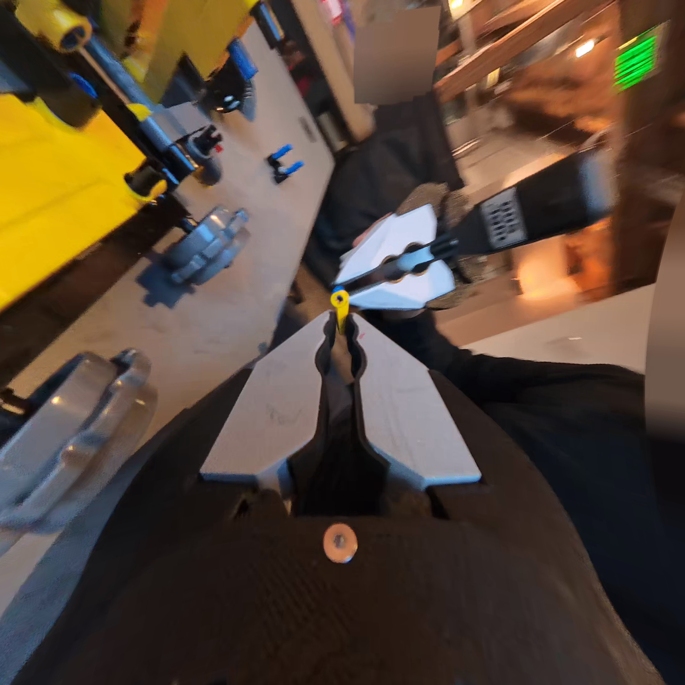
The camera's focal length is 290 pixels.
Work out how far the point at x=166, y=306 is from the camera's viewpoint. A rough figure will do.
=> 11 centimeters from the camera.
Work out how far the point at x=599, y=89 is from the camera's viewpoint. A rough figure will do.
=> 336 centimeters from the camera.
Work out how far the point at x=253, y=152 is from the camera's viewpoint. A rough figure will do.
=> 23 centimeters from the camera.
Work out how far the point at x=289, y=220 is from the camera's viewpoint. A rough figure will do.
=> 25 centimeters from the camera.
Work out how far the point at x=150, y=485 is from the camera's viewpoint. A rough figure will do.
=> 6 centimeters from the camera.
